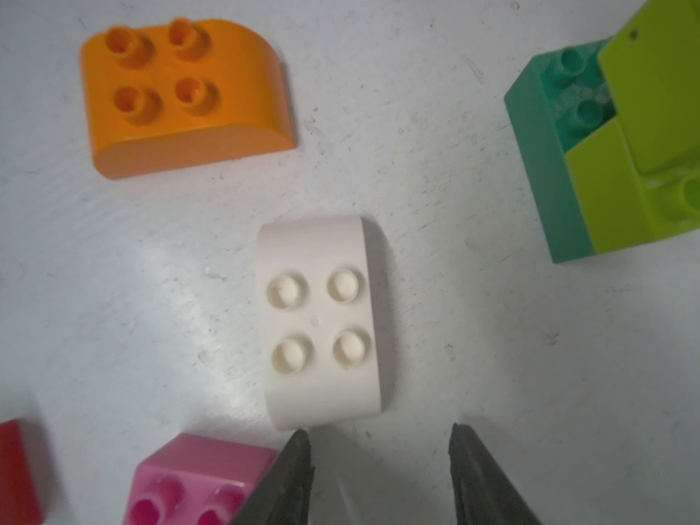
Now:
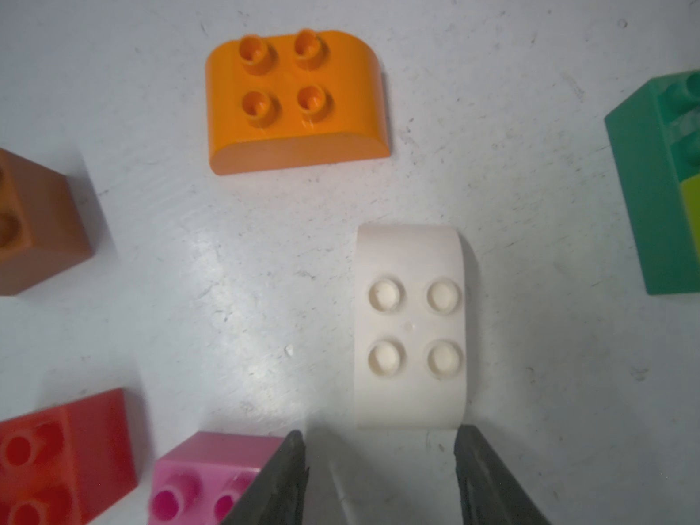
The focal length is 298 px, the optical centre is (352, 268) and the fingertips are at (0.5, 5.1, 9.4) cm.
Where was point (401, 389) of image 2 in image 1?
[311, 384]
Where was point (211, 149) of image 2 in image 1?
[92, 151]
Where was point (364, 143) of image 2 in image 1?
[263, 135]
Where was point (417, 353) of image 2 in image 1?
[324, 346]
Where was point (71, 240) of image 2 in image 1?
out of view
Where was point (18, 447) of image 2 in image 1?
out of view
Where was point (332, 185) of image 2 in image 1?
[237, 182]
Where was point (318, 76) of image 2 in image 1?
[201, 67]
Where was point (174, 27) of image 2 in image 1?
[46, 21]
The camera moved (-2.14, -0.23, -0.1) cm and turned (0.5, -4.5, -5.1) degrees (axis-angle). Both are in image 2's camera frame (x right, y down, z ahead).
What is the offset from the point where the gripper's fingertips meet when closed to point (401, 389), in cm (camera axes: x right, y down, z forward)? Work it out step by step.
Same point in image 1: (311, 384)
Lens distortion: small
Corrected for the turn = (311, 384) rotated by (-0.5, 4.5, 5.1) degrees = (324, 383)
Disparity in x = 324 - 401 = -77 px
Pixels from centre = 324 - 352 = -28 px
Depth = (focal length * move right - pixels from centre * move ahead) / disparity = (298 * (-2.14) - (-28) * (-0.1)) / (-77) = (-637.72 - 2.8) / (-77) = -640.52 / (-77) = 8.3 cm
Right of the camera ~ 1.3 cm
Down from the camera ~ 3.2 cm
From the fingertips = (right, down, depth) - fingertips = (1.3, 3.2, 8.3) - (0.5, 5.1, 9.4) = (0.8, -1.9, -1.1) cm
Between the fingers? no
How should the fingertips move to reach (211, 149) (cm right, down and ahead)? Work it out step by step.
Same point in image 1: (92, 151)
Lens distortion: small
Corrected for the turn = (92, 151) rotated by (-0.5, 4.5, 5.1) degrees = (142, 141)
Disparity in x = 142 - 211 = -69 px
Pixels from centre = 142 - 352 = -210 px
Depth = (focal length * move right - pixels from centre * move ahead) / disparity = (298 * (-2.14) - (-210) * (-0.1)) / (-69) = (-637.72 - 21) / (-69) = -658.72 / (-69) = 9.5 cm
Right of the camera ~ -4.6 cm
Down from the camera ~ -3.6 cm
From the fingertips = (right, down, depth) - fingertips = (-4.6, -3.6, 9.5) - (0.5, 5.1, 9.4) = (-5.1, -8.7, 0.1) cm
Between the fingers? no
